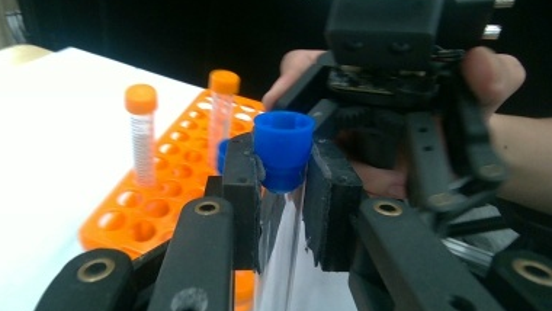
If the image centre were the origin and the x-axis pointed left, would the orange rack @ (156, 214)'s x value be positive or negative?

positive

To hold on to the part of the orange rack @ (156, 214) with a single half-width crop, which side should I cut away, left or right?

right

